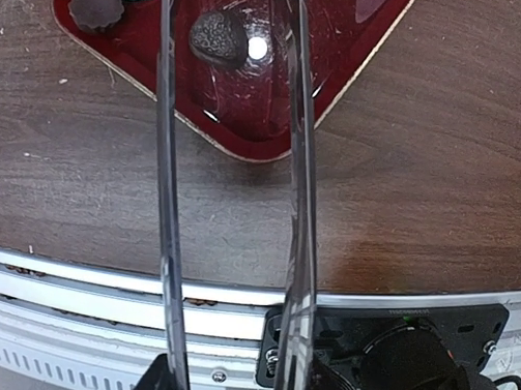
- Which border of the frame, left or right, lies furthest from the tray at (360, 33)?
- Left
- In normalised coordinates running from -1 at the left edge to +1 at the right edge, is the tray at (360, 33)'s horizontal coordinate positive or negative?
- Positive
